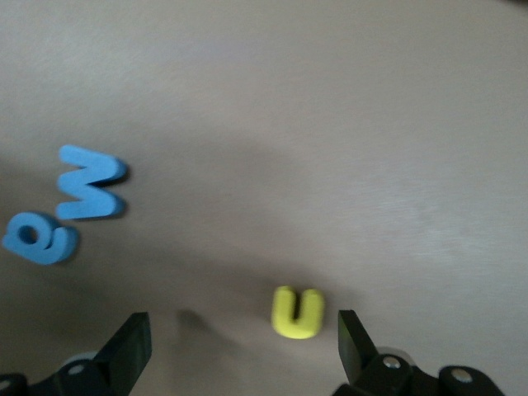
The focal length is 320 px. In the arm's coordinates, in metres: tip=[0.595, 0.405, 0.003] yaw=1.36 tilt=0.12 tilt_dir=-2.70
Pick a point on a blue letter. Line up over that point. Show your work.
Blue letter: pixel (97, 202)
Spot straight below the gripper: (246, 311)
Gap right in the image ~ -0.075 m
Gap up in the image ~ 0.059 m
Image right, in the arm's axes = (cos(yaw), sin(yaw)) = (cos(1.36), sin(1.36)) = (0.209, 0.978)
Image up, in the arm's axes = (-sin(yaw), cos(yaw)) = (-0.978, 0.209)
Move = gap right * image right + gap up * image up = -0.075 * (0.209, 0.978) + 0.059 * (-0.978, 0.209) = (-0.073, -0.061) m
New position = tip + move = (0.595, 0.405) + (-0.073, -0.061) = (0.522, 0.344) m
Length of the move = sqrt((-0.073)**2 + (-0.061)**2) = 0.095 m
Lined up before moving (within 0.02 m)? 0.095 >= 0.02, so no
